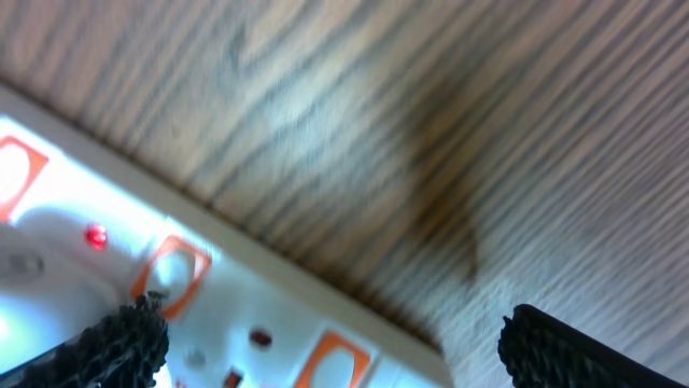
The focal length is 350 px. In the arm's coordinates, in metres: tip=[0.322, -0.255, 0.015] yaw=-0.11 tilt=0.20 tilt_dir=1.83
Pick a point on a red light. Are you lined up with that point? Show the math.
Red light: at (97, 233)
Going straight down, the gripper lands at: (344, 295)
Gap right in the image ≈ -0.069 m
Gap up in the image ≈ 0.023 m
Image right, in the arm's axes = (cos(yaw), sin(yaw)) = (cos(-0.11), sin(-0.11)) = (0.994, -0.110)
Image up, in the arm's axes = (-sin(yaw), cos(yaw)) = (0.110, 0.994)
Move = gap right × image right + gap up × image up = -0.069 × (0.994, -0.110) + 0.023 × (0.110, 0.994) = (-0.066, 0.030) m
Target = tip + move = (0.322, -0.255) + (-0.066, 0.030) = (0.256, -0.225) m
Distance to move = √((-0.066)² + 0.030²) = 0.072 m
Lined up (within 0.02 m)? 0.072 ≥ 0.02, so no
